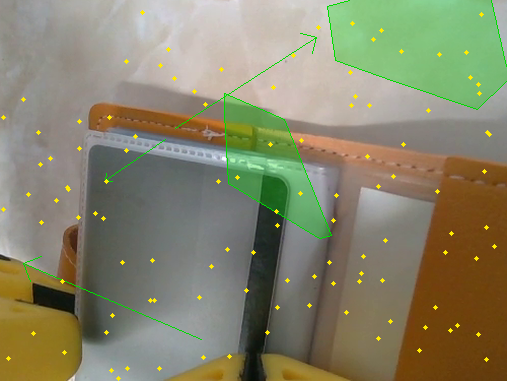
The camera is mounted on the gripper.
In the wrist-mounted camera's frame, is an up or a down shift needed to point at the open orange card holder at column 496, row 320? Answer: up
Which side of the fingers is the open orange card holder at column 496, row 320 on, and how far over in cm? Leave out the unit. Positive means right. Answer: 4
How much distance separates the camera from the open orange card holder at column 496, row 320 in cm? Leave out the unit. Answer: 6
